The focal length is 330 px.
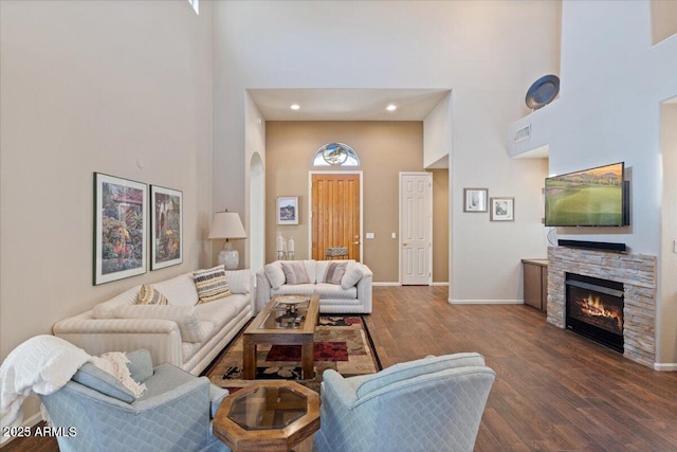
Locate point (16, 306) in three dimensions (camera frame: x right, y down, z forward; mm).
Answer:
(-2119, 529, 2152)

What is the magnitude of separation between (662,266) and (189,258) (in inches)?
210

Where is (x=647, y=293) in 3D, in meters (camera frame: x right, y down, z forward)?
(2.93, 0.64, 3.09)

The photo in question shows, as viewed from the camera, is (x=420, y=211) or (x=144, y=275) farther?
(x=420, y=211)

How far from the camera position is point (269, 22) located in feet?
17.8

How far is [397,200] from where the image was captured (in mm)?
7176

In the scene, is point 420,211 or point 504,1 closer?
point 504,1

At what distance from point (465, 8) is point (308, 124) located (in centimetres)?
352

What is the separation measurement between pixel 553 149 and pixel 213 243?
5.27 m

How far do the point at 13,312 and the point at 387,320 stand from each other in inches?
150

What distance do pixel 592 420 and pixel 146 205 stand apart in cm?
438

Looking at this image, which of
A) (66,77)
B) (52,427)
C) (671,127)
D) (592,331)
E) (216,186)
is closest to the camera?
(52,427)

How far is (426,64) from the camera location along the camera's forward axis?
547 cm

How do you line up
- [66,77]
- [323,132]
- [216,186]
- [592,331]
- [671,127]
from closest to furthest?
[66,77], [671,127], [592,331], [216,186], [323,132]

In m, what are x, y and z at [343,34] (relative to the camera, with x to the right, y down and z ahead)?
(0.08, -3.18, 5.43)

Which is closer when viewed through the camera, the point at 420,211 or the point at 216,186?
the point at 216,186

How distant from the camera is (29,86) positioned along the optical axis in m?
2.23

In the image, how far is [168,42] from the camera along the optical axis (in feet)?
13.3

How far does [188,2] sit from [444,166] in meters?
5.29

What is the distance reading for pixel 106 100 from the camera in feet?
9.79

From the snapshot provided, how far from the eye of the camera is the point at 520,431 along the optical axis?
7.07 ft

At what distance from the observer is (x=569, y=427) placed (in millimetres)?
2193

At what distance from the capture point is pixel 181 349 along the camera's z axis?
8.02 feet
